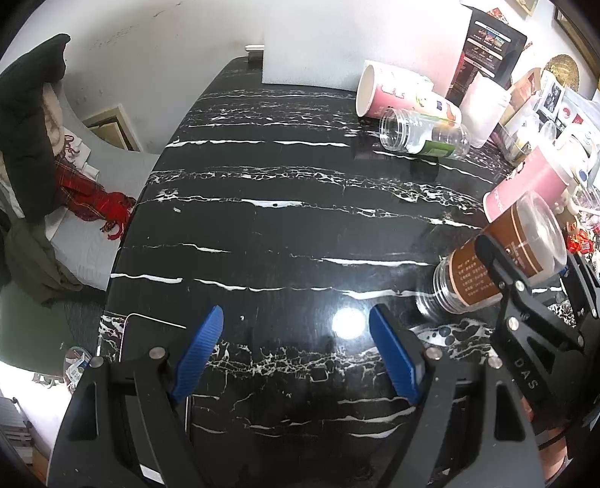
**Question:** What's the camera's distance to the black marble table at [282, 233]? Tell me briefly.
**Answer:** It's 0.211 metres away.

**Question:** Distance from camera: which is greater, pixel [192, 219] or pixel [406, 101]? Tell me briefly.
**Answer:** Pixel [406, 101] is deeper.

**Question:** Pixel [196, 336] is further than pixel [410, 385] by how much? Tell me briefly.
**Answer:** 0.020 metres behind.

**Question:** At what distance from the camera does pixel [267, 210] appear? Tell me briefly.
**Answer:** 0.222 metres from the camera.

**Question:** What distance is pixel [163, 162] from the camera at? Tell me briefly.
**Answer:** Approximately 0.251 metres.

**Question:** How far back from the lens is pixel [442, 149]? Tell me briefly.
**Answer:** Depth: 0.247 metres.

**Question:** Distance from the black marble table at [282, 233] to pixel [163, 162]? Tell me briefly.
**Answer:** They're about 0.192 metres apart.

